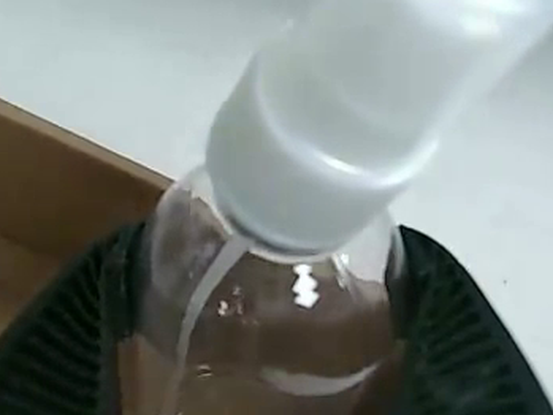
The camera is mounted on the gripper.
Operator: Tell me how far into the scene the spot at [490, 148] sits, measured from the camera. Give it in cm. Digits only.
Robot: 26.0
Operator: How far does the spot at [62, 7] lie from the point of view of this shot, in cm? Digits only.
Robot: 27.8
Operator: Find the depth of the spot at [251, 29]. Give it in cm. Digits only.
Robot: 28.5
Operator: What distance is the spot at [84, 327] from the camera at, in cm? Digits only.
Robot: 10.8
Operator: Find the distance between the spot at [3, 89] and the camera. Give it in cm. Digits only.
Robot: 24.7
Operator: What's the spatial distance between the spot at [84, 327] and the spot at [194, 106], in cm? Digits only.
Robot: 15.6
